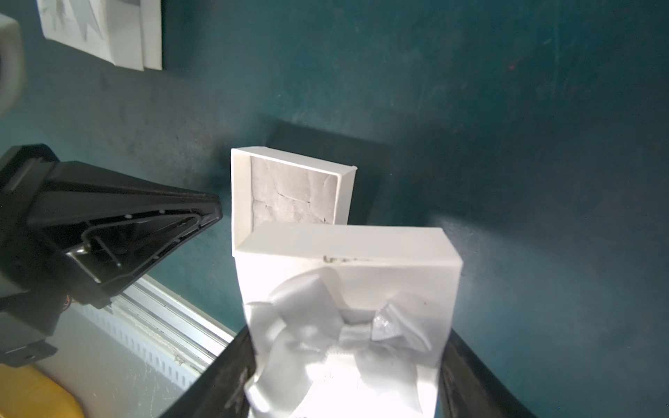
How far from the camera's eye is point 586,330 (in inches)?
5.12

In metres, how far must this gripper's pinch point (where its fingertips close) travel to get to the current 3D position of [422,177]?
0.093

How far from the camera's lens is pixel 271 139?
168 millimetres

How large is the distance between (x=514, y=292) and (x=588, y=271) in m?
0.035

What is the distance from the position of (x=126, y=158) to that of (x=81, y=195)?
130 mm

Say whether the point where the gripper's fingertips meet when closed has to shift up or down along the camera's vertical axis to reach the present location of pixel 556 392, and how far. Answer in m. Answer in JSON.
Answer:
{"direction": "down", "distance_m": 0.057}

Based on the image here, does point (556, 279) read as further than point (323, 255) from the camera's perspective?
Yes

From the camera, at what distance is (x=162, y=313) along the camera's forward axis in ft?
0.895

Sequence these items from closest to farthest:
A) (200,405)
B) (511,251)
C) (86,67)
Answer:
(200,405), (511,251), (86,67)

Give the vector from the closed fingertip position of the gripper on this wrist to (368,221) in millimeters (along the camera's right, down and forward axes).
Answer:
(18, -40, 63)

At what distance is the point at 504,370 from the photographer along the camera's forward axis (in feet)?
0.497

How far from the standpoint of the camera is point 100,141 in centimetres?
23.4

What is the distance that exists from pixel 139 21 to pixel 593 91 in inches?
10.48

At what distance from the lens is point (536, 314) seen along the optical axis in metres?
0.137

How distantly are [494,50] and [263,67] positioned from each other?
5.29 inches

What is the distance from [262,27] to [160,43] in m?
0.088

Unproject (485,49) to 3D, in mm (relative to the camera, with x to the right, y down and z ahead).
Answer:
(71, -71, 116)

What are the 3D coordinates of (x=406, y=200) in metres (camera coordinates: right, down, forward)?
(0.041, -0.002, 0.146)

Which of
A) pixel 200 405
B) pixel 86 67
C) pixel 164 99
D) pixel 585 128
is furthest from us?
pixel 86 67

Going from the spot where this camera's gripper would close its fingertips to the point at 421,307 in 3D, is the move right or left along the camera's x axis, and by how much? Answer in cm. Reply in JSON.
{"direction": "right", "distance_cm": 2.4}

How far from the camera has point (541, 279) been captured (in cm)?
13.2

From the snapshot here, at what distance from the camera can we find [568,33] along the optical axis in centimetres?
10.5

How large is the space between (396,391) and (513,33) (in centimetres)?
14.9

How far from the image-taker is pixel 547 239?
12.6cm

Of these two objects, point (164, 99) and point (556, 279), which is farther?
point (164, 99)

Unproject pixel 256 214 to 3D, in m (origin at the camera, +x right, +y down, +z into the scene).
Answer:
(-0.060, 0.006, 0.166)
